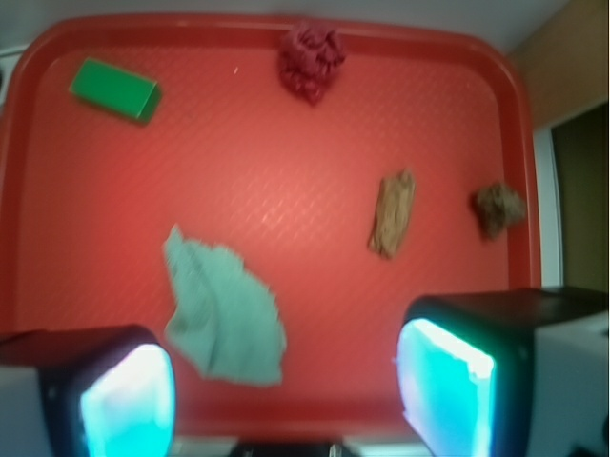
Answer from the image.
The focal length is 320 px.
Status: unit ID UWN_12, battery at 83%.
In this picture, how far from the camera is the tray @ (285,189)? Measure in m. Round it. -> 0.23 m
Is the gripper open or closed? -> It's open.
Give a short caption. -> Gripper fingers over a red tray of scattered small objects.
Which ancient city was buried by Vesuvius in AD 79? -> Pompeii
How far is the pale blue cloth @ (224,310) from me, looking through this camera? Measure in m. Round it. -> 0.21 m
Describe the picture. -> A red tray seen from above holds a green block, a crumpled dark red item, a pale green cloth-like piece and two small brown objects, with glowing gripper fingers at the bottom corners.
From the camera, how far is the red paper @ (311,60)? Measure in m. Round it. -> 0.21 m
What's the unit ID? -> UWN_12
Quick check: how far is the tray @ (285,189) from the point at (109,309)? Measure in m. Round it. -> 0.15 m
